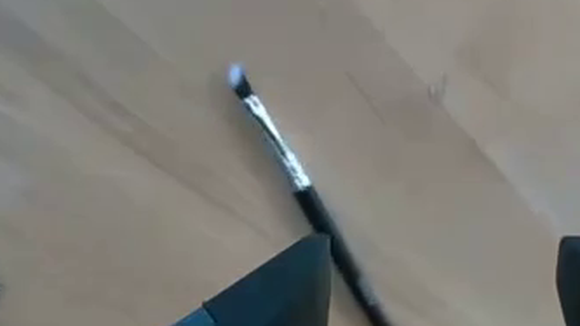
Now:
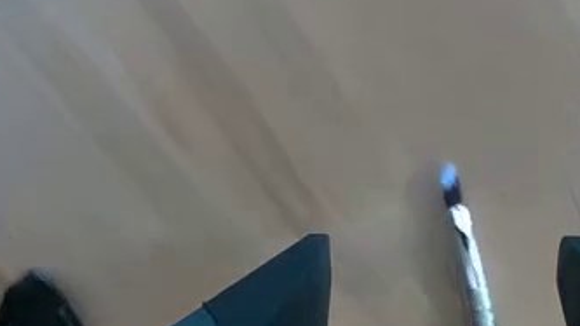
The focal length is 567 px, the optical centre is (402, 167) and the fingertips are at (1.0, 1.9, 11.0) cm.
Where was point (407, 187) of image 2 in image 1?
[207, 90]
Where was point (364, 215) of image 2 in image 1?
[179, 120]
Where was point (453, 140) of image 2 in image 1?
[234, 48]
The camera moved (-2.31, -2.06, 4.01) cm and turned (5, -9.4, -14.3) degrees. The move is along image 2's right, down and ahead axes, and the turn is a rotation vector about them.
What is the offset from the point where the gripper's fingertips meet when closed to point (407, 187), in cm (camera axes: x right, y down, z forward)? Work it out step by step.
Same point in image 1: (207, 90)
Lens distortion: small
Without the rotation = (207, 90) rotated by (-5, 9.4, 14.3) degrees = (324, 109)
Shift in x = 324 − 407 = -83 px
Pixels from centre = 324 − 402 = -78 px
Depth = (focal length × move right − pixels from centre × move ahead) ÷ shift = (567 × (-2.31) − (-78) × 4.01) ÷ (-83) = (-1309.77 − (-312.78)) ÷ (-83) = -996.99 ÷ (-83) = 12.0 cm
Right of the camera = (x − centre x) × depth ÷ focal length = (407 − 402) × 12.0 ÷ 567 = 0.1 cm
Down from the camera = (y − centre y) × depth ÷ focal length = (187 − 167) × 12.0 ÷ 567 = 0.4 cm
From the fingertips = (right, down, depth) − fingertips = (0.1, 0.4, 12.0) − (1.0, 1.9, 11.0) = (-0.9, -1.5, 1.0) cm
Would closing now pinch that exact spot? maybe
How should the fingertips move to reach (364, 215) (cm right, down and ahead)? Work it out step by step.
Same point in image 1: (179, 120)
Lens distortion: small
Without the rotation = (179, 120) rotated by (-5, 9.4, 14.3) degrees = (292, 131)
Shift in y = 131 − 215 = -84 px
Pixels from centre = 131 − 167 = -36 px
Depth = (focal length × move down − pixels from centre × move ahead) ÷ shift = (567 × (-2.06) − (-36) × 4.01) ÷ (-84) = (-1168.02 − (-144.36)) ÷ (-84) = -1023.66 ÷ (-84) = 12.2 cm
Right of the camera = (x − centre x) × depth ÷ focal length = (364 − 402) × 12.2 ÷ 567 = -0.8 cm
Down from the camera = (y − centre y) × depth ÷ focal length = (215 − 167) × 12.2 ÷ 567 = 1.0 cm
From the fingertips = (right, down, depth) − fingertips = (-0.8, 1.0, 12.2) − (1.0, 1.9, 11.0) = (-1.8, -0.9, 1.2) cm
Would closing now pinch that exact spot? no
